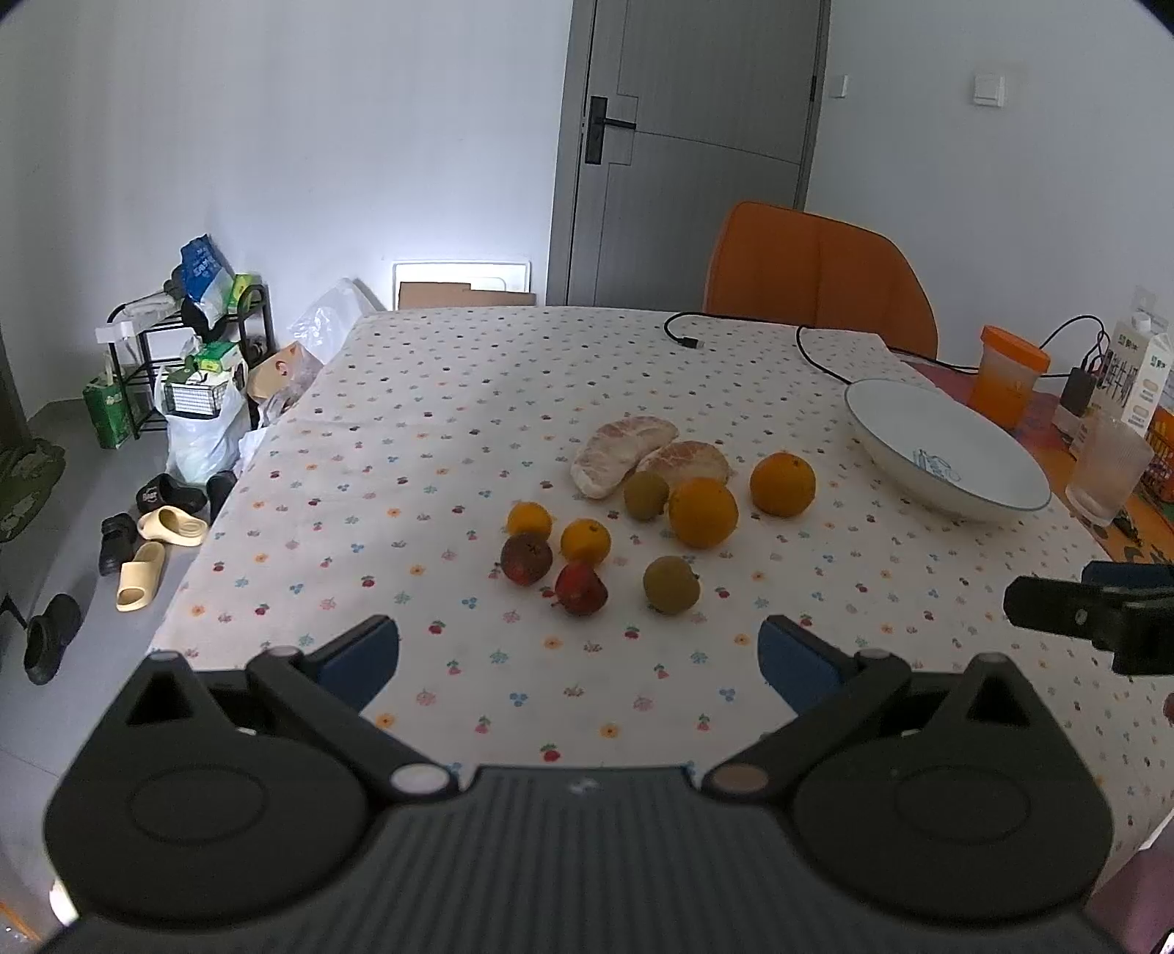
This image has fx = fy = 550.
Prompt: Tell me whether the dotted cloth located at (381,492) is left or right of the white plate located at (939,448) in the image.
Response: left

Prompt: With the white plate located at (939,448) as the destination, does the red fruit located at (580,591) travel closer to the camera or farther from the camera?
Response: farther

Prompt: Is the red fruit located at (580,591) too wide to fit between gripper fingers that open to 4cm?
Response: no

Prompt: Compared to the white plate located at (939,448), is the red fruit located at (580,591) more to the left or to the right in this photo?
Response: left

